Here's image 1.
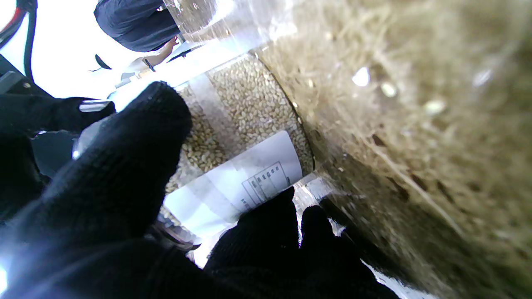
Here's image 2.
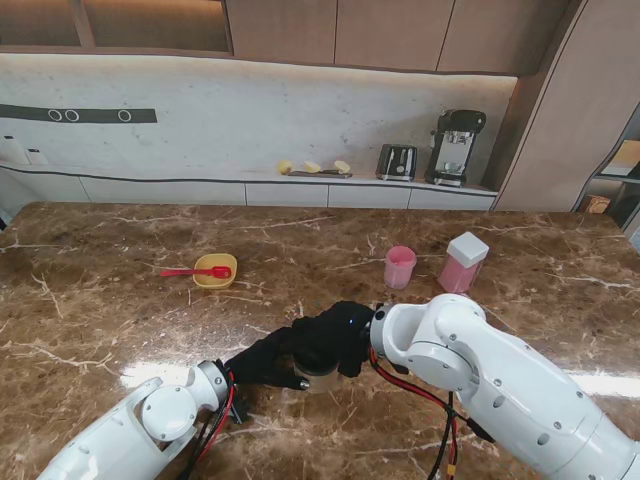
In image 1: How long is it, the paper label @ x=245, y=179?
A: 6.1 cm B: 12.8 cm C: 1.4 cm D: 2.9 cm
A

